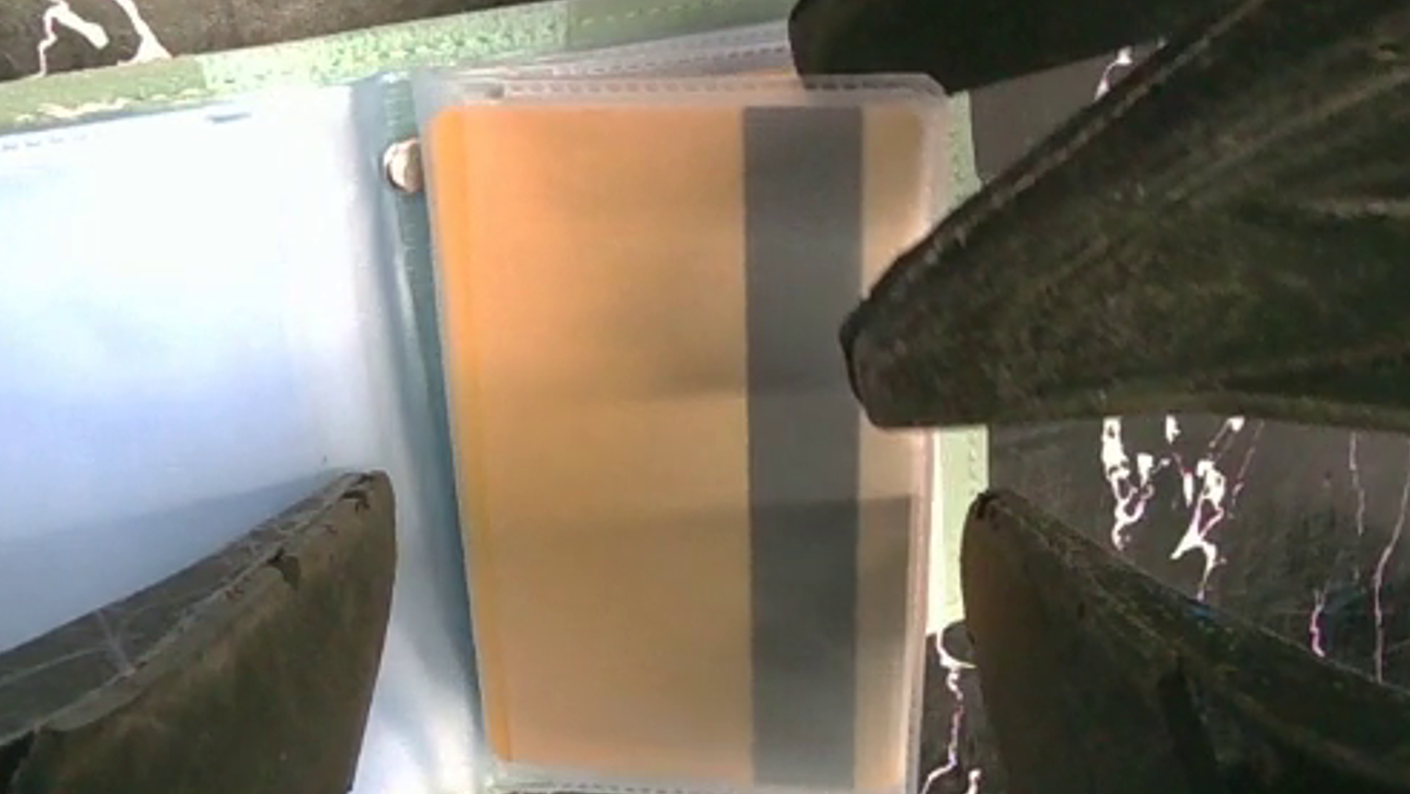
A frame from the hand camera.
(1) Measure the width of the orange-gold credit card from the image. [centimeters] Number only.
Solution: 5.5
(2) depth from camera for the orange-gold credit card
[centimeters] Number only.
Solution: 13.5
